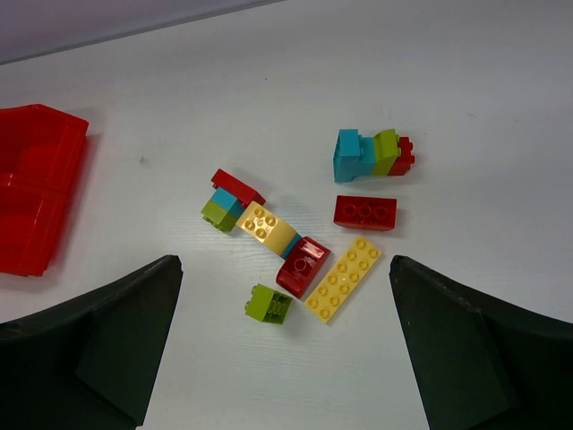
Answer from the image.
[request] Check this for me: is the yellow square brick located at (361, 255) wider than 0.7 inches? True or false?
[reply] True.
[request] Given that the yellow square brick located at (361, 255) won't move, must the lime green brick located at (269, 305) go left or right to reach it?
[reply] Right.
